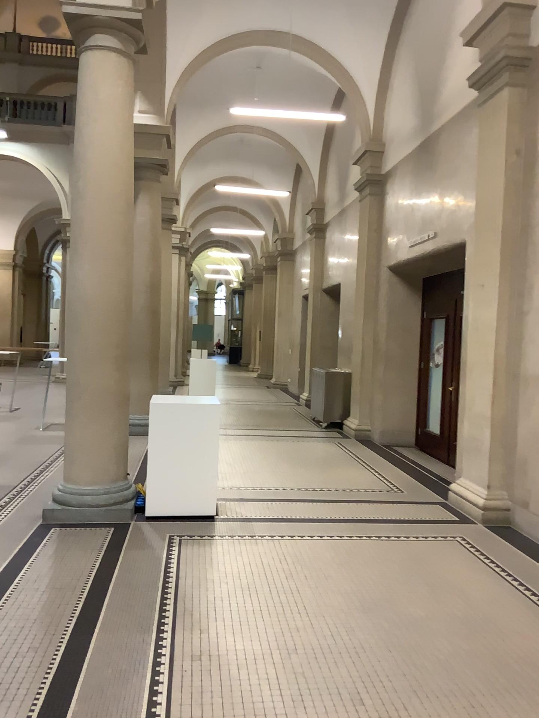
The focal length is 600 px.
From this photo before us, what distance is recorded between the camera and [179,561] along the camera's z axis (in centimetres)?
410

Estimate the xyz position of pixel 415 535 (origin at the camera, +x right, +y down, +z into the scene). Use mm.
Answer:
(1200, 1507, 4879)

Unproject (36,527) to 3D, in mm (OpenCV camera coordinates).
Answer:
(-1785, 1357, 4605)

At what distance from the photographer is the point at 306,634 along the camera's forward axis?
3.20 m

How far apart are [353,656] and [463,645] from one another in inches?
24.5

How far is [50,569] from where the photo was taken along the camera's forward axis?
388 cm

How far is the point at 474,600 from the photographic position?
3.73 metres

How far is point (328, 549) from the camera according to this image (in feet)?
14.6

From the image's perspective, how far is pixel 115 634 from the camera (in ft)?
10.2

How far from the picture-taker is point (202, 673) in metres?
2.80

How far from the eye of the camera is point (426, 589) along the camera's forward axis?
3848 mm

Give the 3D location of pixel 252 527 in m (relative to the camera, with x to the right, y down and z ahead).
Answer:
(-0.13, 1.43, 4.84)

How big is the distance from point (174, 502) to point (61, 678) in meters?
2.15

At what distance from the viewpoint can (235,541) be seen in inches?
178
